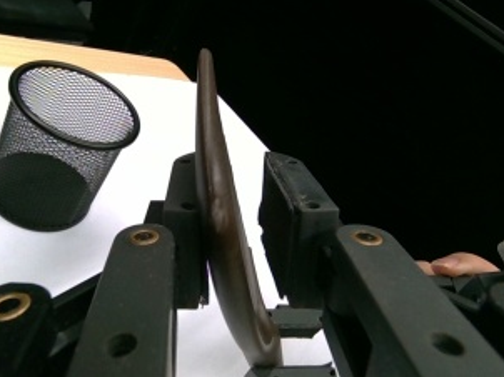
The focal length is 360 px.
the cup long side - 0.128 meters
